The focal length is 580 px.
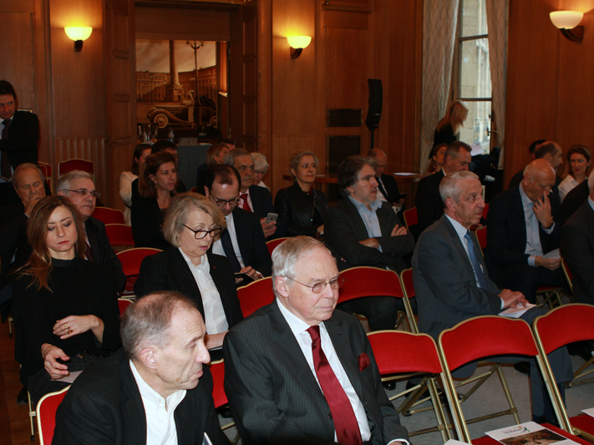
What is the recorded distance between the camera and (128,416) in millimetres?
1762

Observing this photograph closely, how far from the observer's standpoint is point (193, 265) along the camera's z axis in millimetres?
3002

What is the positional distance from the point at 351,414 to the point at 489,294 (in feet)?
4.91

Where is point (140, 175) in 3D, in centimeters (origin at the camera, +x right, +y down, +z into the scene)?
(-123, -37, 459)

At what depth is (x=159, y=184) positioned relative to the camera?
4.55 m

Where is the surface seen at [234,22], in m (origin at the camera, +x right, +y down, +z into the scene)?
(-1.09, -3.48, 10.18)

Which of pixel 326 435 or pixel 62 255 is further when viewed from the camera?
pixel 62 255

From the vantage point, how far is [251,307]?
326cm

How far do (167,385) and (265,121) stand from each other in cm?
788

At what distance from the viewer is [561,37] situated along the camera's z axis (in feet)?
22.7

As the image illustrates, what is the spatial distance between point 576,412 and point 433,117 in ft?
21.5

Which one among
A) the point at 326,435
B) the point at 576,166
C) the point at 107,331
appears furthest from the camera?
the point at 576,166

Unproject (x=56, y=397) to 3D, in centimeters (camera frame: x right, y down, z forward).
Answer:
(-83, 60, 200)

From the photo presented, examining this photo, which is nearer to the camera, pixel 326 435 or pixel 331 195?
pixel 326 435

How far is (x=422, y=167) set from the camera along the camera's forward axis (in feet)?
32.0

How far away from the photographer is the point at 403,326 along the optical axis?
4.93m

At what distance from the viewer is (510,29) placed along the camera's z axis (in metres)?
7.64

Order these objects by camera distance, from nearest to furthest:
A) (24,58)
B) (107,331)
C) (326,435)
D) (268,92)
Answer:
1. (326,435)
2. (107,331)
3. (24,58)
4. (268,92)

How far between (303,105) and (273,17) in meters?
1.45

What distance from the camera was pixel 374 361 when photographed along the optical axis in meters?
2.30

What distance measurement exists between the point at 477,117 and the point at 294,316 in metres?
7.37

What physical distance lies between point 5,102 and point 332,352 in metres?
4.22

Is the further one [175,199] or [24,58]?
[24,58]
